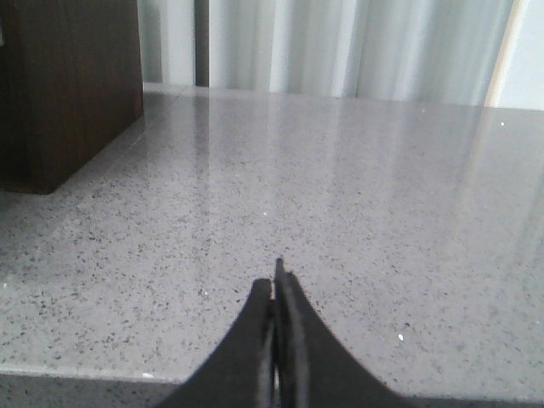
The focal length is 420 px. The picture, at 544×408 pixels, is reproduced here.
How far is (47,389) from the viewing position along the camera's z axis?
19.4cm

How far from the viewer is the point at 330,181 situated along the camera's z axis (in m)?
0.412

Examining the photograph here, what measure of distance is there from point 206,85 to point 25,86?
478 millimetres

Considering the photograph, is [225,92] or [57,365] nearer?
[57,365]

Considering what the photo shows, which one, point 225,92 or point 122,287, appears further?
point 225,92

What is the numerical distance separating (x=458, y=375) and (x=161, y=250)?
0.624 feet

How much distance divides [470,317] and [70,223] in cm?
27.3

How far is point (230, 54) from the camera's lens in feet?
2.401

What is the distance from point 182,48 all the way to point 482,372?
67.1 cm

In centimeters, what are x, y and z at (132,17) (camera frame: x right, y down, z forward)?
(-15.9, -20.5, 48.9)

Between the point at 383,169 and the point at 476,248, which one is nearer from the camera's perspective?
the point at 476,248

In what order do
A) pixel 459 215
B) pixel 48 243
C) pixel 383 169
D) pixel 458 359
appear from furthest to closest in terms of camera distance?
pixel 383 169 > pixel 459 215 > pixel 48 243 > pixel 458 359

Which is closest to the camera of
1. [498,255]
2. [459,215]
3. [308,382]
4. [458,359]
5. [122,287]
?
[308,382]

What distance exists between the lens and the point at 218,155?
455mm

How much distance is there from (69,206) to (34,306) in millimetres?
114

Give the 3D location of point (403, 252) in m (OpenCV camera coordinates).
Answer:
(0.096, 0.042, 0.302)

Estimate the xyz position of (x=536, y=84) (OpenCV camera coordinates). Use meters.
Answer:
(0.463, -0.190, 0.730)

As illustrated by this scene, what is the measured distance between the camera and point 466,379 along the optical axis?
0.671 ft

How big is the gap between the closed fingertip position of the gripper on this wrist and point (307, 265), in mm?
166

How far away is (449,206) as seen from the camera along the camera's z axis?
37.7 cm

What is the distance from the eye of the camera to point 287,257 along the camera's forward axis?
28.8 centimetres

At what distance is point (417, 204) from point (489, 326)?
0.154 metres

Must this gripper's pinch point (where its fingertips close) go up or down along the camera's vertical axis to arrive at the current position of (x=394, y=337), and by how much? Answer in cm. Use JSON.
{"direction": "down", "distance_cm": 4.5}

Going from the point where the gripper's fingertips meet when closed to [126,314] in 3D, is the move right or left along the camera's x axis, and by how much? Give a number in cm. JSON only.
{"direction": "left", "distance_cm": 8.1}

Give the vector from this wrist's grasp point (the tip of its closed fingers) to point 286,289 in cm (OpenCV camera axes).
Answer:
(0.1, -0.9, -1.4)

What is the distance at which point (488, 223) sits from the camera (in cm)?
35.3

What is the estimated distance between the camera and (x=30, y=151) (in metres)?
0.326
